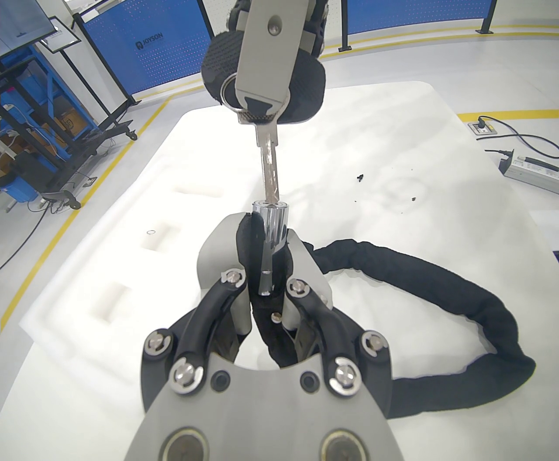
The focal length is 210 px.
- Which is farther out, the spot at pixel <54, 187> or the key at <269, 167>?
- the spot at pixel <54, 187>
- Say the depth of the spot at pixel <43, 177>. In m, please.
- 1.61 meters
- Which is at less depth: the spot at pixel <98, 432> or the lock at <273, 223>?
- the lock at <273, 223>
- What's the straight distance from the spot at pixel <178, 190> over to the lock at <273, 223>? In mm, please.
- 263 millimeters
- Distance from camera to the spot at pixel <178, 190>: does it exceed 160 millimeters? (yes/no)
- yes
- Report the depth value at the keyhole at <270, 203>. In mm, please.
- 108 millimeters
